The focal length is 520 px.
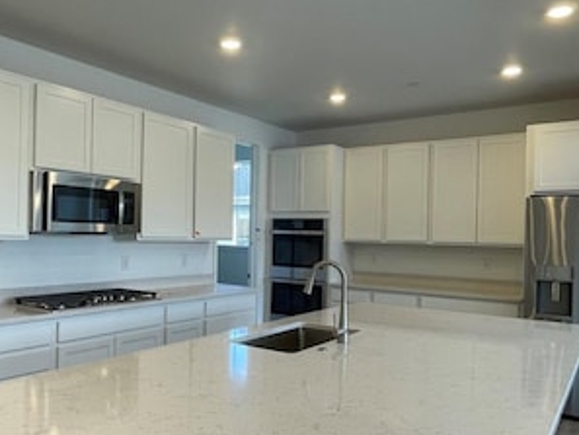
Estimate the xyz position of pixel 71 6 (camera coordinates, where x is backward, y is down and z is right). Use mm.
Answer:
(-2927, -1170, -1227)

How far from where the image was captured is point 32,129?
3.16 metres

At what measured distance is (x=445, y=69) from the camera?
4.00m

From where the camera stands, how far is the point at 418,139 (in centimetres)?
560

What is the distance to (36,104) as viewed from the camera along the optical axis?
318 centimetres

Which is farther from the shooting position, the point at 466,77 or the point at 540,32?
the point at 466,77

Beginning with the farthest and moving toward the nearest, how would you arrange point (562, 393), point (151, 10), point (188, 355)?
point (151, 10)
point (188, 355)
point (562, 393)

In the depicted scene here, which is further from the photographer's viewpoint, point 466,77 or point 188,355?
point 466,77

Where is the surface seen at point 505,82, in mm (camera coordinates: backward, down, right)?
(-4360, -1067, 1723)

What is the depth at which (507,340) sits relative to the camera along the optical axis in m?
2.43

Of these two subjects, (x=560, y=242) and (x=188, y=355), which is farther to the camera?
(x=560, y=242)

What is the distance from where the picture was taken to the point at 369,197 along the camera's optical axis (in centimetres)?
549

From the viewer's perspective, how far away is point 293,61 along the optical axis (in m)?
3.83

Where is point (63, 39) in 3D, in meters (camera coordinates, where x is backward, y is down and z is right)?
(-3.44, -1.16, -1.50)

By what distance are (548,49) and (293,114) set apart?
2561 millimetres

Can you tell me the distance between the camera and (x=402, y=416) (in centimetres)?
139

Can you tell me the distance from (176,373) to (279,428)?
568mm

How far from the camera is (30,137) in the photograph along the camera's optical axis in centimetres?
315

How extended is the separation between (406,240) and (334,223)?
75cm

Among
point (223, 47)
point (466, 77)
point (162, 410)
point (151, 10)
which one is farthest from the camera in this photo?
point (466, 77)

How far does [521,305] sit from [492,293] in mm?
289

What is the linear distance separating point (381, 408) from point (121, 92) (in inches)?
141

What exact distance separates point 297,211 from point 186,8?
3.03m
